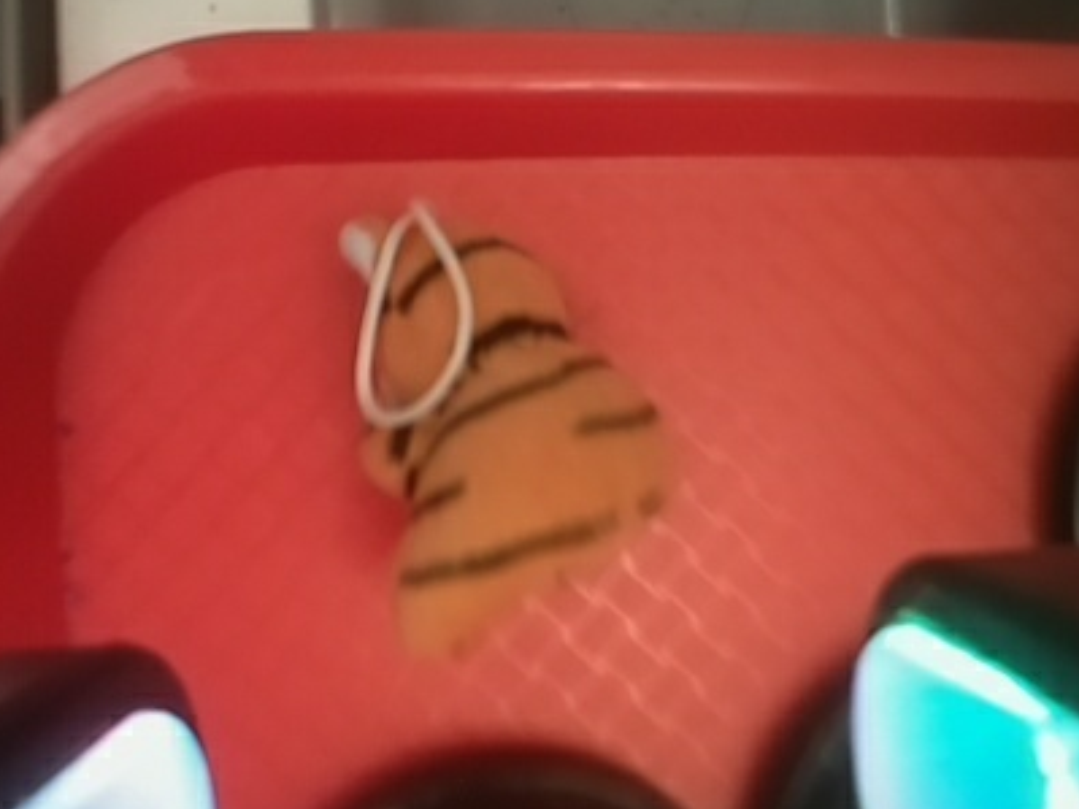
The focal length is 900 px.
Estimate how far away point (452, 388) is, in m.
0.120
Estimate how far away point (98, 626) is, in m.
0.143
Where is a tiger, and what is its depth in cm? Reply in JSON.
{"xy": [536, 469], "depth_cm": 11.3}
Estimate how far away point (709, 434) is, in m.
0.160
